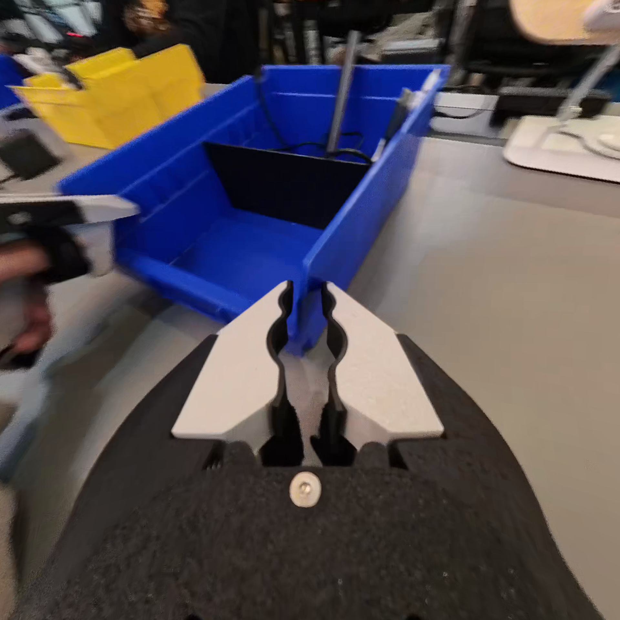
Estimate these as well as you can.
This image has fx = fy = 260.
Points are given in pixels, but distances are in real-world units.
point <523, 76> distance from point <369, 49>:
2066 millimeters
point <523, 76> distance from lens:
1168 millimeters
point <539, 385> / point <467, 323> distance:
57 millimeters
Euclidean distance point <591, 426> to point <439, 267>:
144 millimeters
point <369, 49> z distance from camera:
2541 millimeters
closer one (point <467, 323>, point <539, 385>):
Point <539, 385>
